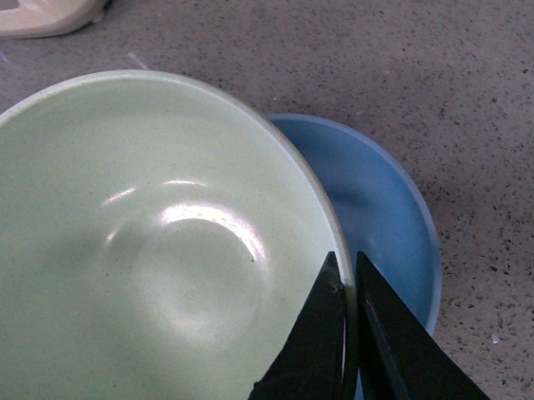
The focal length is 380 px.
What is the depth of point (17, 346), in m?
0.129
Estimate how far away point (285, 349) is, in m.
0.067
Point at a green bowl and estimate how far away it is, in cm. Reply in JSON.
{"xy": [169, 229], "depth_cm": 14.4}
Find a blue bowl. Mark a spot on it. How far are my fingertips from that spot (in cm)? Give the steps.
Where the fingertips would meet: pixel (333, 261), depth ≈ 10.0 cm
Blue bowl: pixel (380, 179), depth ≈ 15.7 cm
Ahead = object depth - fingertip depth = 15.7 - 10.0 = 5.7 cm
Right of the fingertips ≈ 2.4 cm
Down from the fingertips ≈ -2.1 cm
Total distance = sqrt(ahead^2 + right^2 + down^2) = sqrt(5.7^2 + 2.4^2 + (-2.1)^2) = 6.5 cm
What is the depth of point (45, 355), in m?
0.132
